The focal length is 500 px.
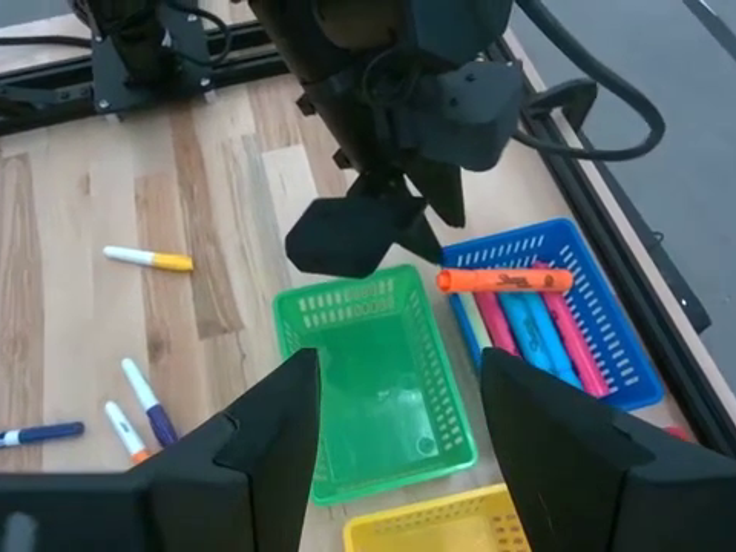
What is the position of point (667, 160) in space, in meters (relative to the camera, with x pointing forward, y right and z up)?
(1.587, 0.943, 0.364)

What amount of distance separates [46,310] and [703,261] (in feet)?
5.21

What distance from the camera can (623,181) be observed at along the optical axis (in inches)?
61.09

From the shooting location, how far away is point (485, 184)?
1.601ft

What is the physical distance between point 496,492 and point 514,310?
147mm

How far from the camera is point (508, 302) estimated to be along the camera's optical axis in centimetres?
40.9

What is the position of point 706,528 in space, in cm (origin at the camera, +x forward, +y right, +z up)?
(4.8, 3.2, -2.4)

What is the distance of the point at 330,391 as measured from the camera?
0.40 m

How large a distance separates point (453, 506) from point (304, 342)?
17.0 cm

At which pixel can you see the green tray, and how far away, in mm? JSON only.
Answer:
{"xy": [374, 382], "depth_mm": 402}

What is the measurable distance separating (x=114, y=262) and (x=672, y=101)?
6.117 ft

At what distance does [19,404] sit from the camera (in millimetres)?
393

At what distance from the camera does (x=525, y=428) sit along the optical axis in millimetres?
84

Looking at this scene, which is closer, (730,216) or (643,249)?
(643,249)

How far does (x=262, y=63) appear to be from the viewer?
1.781 ft

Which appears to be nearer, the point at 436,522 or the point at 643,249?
the point at 436,522

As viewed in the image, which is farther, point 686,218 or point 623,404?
point 686,218

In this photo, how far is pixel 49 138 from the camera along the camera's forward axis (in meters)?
0.52

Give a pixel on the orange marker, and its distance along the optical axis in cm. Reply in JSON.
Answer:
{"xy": [505, 282], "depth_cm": 37.9}
